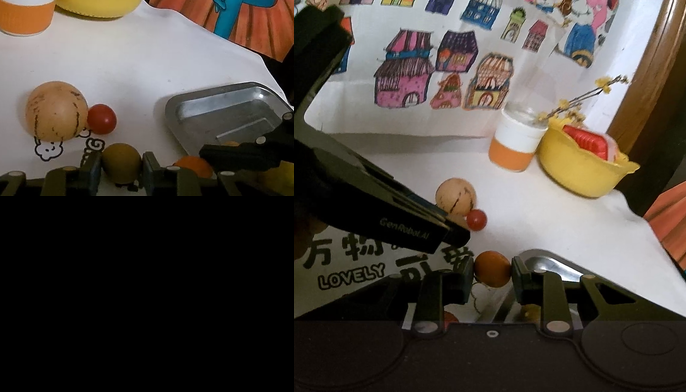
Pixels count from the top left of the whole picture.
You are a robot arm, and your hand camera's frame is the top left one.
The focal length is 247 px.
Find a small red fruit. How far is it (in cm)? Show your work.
Position in the image: (102, 119)
Edges: (101, 104), (101, 134)
Span in the image = 134 - 104 = 30 px
True span ≈ 2.4 cm
Distance = focal length · true span / span in the image = 247 · 2.4 / 30 = 19.8 cm
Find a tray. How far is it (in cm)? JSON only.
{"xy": [225, 112], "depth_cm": 27.3}
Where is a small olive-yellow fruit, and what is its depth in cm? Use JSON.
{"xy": [121, 157], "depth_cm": 15.3}
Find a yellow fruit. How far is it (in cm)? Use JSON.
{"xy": [282, 177], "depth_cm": 16.5}
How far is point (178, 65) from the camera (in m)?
0.338
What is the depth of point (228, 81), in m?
0.349
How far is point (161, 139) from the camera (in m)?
0.217
